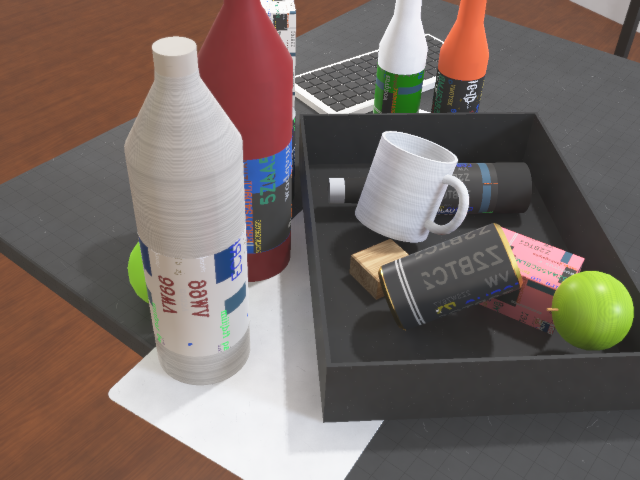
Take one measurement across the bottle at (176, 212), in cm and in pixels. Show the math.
Real span ≈ 8.4 cm
Opposite edges: (136, 219), (244, 201)
Span in the image = √((244 − 136)² + (219 − 201)²) = 109 px
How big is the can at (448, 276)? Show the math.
Real span ≈ 12.1 cm
Opposite edges: (386, 300), (512, 253)
Span in the image = √((512 − 386)² + (300 − 253)²) = 134 px
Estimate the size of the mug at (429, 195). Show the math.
Real span ≈ 11.0 cm
Opposite edges: (368, 174), (467, 209)
Span in the image = √((467 − 368)² + (209 − 174)²) = 105 px
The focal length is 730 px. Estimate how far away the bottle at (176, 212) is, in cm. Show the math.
Distance from the camera = focal length × real span / span in the image = 730 × 8.4 / 109 = 56.3 cm
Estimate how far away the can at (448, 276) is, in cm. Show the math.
Distance from the camera = focal length × real span / span in the image = 730 × 12.1 / 134 = 65.9 cm
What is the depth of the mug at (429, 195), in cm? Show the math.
Distance from the camera = focal length × real span / span in the image = 730 × 11.0 / 105 = 76.5 cm
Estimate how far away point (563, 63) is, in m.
1.198
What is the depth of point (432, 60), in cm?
115.3
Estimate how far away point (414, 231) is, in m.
0.764
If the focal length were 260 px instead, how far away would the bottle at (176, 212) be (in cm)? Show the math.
Distance from the camera = focal length × real span / span in the image = 260 × 8.4 / 109 = 20.0 cm
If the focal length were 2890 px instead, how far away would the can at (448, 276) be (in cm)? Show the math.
Distance from the camera = focal length × real span / span in the image = 2890 × 12.1 / 134 = 261.0 cm
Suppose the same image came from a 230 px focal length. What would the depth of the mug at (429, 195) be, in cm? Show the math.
Distance from the camera = focal length × real span / span in the image = 230 × 11.0 / 105 = 24.1 cm
